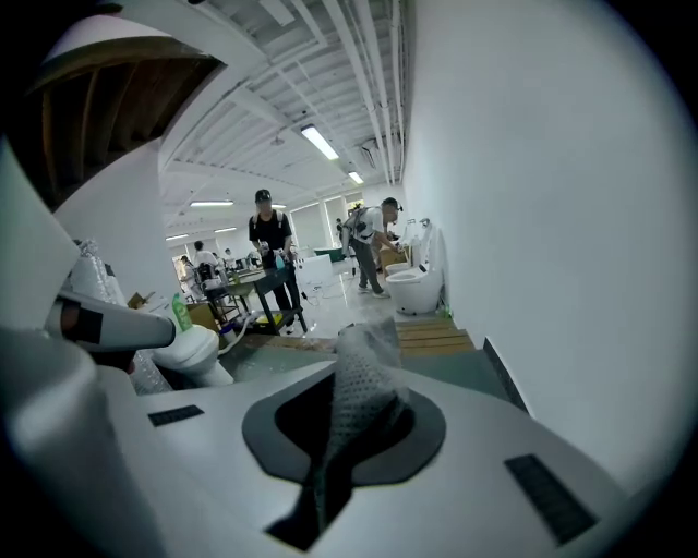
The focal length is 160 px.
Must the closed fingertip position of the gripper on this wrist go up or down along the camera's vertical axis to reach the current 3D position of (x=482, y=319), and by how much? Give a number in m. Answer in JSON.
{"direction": "down", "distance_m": 0.189}

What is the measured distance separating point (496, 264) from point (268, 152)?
11.644 feet

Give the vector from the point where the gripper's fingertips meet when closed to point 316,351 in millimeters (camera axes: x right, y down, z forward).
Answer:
(-231, 459, 1002)

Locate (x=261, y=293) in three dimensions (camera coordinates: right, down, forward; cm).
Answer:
(-75.3, 11.6, 129.0)

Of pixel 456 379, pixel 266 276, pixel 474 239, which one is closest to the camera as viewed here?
pixel 456 379

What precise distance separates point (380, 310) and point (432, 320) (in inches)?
28.99

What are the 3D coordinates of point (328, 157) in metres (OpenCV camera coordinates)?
(-0.381, -2.198, 2.533)

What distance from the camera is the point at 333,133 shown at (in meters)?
2.248

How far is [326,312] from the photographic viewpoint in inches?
92.68

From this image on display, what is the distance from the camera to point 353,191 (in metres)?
4.798

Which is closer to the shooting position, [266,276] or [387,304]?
[266,276]

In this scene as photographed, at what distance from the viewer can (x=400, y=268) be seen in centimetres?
243.9

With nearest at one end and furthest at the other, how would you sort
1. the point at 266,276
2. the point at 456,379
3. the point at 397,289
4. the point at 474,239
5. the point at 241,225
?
the point at 456,379, the point at 474,239, the point at 266,276, the point at 397,289, the point at 241,225

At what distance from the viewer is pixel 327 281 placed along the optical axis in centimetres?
399.4

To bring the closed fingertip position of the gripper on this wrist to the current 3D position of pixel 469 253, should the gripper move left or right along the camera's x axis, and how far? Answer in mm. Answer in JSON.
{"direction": "right", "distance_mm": 815}

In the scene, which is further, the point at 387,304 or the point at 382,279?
the point at 382,279

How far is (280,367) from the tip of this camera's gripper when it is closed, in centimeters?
112.8

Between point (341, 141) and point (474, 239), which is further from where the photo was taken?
point (341, 141)

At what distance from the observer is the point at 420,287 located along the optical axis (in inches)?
67.13

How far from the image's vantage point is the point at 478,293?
881 millimetres

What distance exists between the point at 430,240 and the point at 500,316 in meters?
1.296

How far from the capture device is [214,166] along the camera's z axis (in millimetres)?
2075

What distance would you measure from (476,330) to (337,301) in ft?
6.787

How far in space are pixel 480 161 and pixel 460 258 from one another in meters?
0.734

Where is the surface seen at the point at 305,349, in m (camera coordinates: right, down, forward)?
(-0.330, 0.519, 1.154)

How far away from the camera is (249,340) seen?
4.523 feet

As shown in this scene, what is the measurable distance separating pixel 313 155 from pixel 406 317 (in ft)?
11.445
